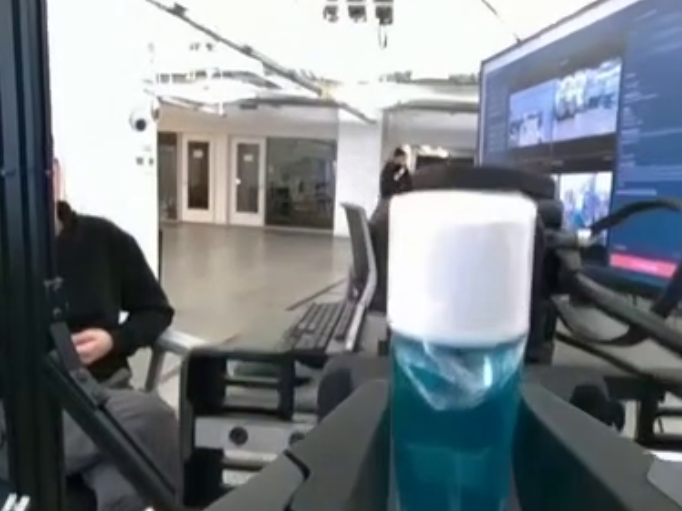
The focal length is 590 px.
Do you know how wide the white cap is? (Unit: inches) Answer: Approx. 0.8 inches.
the depth at the white cap? (Unit: inches) Answer: Approx. 3.2 inches.
